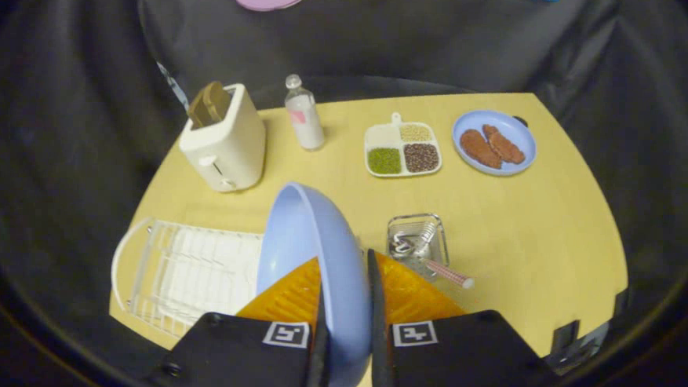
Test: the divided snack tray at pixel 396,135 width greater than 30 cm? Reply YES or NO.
NO
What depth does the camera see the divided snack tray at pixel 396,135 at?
roughly 59.6 cm
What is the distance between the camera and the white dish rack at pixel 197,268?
roughly 39.7 cm
